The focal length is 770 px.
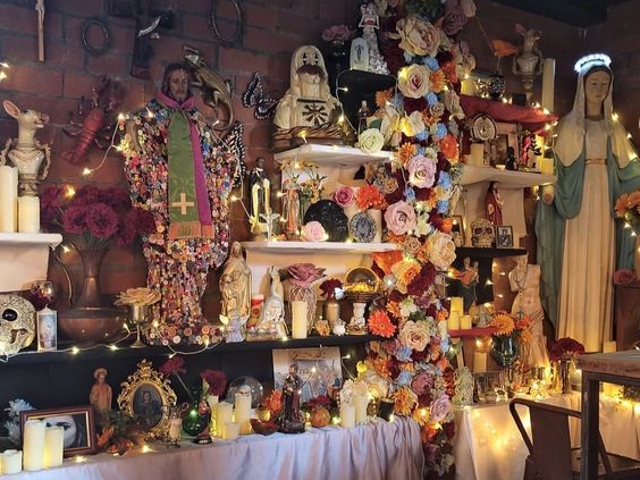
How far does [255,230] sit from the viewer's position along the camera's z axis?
131 inches

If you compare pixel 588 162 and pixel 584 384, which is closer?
pixel 584 384

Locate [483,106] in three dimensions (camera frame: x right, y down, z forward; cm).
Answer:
(85, -69, 397)

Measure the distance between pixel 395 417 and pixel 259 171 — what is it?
1.25m

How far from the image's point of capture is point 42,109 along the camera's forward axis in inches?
119

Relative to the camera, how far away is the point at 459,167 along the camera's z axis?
3.70m

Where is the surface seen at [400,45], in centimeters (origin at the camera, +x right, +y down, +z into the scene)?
(37, -90, 359)

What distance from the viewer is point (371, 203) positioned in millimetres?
3605

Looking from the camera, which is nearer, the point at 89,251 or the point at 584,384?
the point at 584,384

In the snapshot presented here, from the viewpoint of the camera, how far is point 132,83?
322cm

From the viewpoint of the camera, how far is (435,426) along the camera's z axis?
11.7 feet

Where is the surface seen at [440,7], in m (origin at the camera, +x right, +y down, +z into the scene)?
(0.57, -1.08, 3.61)

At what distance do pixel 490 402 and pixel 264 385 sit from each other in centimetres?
113

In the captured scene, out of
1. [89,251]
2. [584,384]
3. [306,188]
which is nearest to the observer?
[584,384]

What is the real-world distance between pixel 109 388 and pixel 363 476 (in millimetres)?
1111

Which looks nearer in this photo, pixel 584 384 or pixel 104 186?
pixel 584 384

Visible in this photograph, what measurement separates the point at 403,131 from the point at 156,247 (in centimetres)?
126

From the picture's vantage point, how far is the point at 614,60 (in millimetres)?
4570

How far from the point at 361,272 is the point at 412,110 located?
0.80 meters

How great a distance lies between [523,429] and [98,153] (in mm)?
2079

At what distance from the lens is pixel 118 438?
2875 millimetres

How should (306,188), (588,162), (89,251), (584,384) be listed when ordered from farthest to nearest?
(588,162), (306,188), (89,251), (584,384)

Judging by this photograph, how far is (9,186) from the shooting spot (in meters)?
2.78
